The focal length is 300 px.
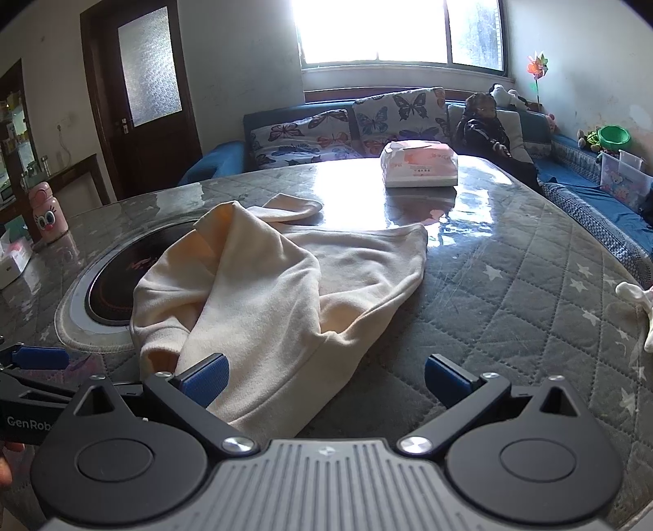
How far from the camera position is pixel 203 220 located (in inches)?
10.41

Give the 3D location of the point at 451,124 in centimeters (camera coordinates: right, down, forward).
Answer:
(81.3, -102.5, 165.3)

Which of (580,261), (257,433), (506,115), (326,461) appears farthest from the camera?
(506,115)

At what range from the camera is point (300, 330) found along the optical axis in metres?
0.194

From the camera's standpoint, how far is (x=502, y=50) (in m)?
1.956

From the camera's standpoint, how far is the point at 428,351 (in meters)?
0.203

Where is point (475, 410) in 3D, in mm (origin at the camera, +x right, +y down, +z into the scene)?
(39, 33, 67)

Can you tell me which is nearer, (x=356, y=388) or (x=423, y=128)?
(x=356, y=388)

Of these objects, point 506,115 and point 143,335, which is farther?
point 506,115

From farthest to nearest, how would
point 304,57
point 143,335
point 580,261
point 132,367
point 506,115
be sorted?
point 304,57
point 506,115
point 580,261
point 132,367
point 143,335

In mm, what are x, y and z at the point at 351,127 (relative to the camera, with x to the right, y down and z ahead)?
(151, -945, 1667)

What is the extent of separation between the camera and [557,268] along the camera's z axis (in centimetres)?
25.7

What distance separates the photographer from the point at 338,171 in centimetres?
55.2

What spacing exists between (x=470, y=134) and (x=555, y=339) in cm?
166.3

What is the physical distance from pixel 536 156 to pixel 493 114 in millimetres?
577

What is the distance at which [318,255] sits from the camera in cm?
31.6

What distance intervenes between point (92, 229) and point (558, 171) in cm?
237.0

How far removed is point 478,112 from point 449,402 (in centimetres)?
201.4

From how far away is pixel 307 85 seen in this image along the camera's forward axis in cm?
211.5

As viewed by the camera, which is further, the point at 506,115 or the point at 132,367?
the point at 506,115

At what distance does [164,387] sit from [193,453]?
0.034 meters

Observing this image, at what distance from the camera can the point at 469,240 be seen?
31.4 cm

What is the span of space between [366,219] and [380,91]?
2121mm
